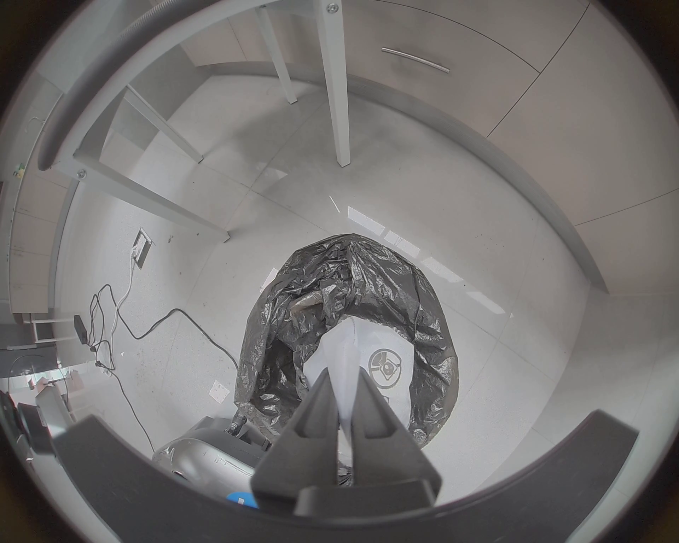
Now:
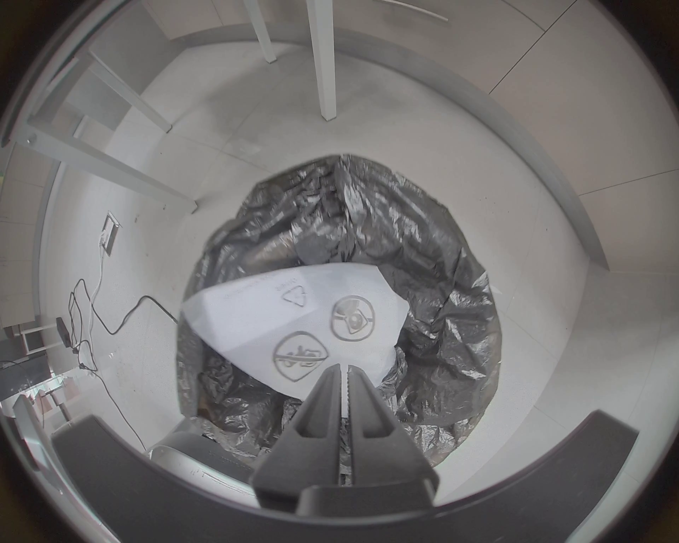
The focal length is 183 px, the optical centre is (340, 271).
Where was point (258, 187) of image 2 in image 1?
[296, 253]
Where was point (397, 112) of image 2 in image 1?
[404, 157]
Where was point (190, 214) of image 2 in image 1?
[223, 242]
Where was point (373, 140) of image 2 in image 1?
[382, 185]
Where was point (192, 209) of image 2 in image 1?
[225, 238]
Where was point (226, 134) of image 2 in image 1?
[255, 172]
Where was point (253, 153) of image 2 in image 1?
[279, 194]
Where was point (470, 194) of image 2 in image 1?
[468, 231]
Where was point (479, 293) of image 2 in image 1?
[434, 332]
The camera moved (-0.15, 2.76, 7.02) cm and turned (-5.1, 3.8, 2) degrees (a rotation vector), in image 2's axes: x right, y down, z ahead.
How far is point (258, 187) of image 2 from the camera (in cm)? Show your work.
Same point in image 1: (296, 253)
Lens distortion: too large to triangulate
Depth by eye ≈ 11.6 cm
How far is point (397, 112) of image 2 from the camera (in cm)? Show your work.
Same point in image 1: (404, 157)
Lens distortion: too large to triangulate
Depth by eye ≈ 34.1 cm
